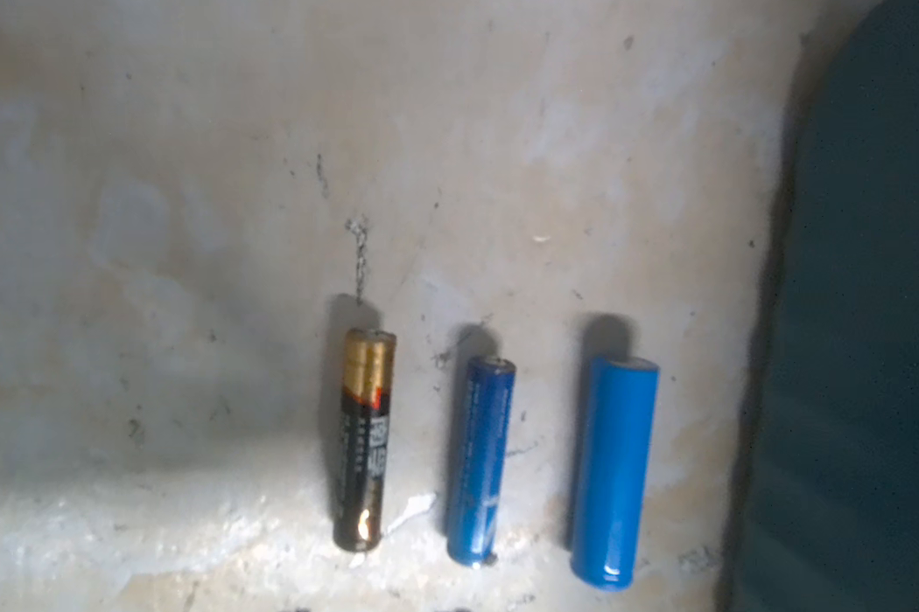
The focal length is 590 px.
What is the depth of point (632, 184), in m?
0.130
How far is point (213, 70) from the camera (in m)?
0.109
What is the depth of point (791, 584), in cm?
12.8
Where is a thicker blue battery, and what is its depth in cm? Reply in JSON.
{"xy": [615, 469], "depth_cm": 12.7}
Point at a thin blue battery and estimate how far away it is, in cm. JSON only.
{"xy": [481, 460], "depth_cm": 12.3}
